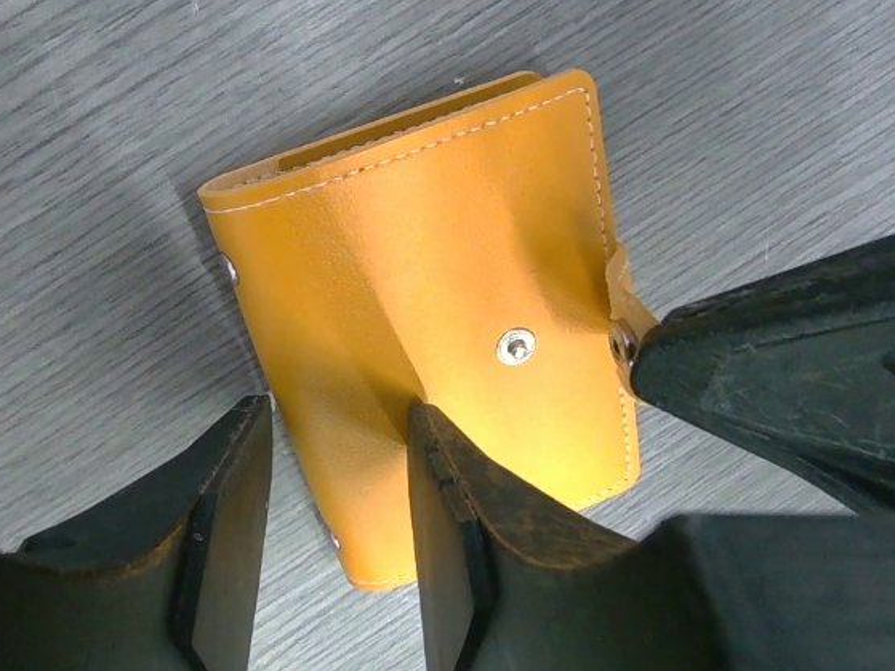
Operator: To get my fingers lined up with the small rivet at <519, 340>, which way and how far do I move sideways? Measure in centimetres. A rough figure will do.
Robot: Right by 4 cm.
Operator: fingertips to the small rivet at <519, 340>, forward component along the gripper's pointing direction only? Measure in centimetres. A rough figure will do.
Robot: 1 cm.
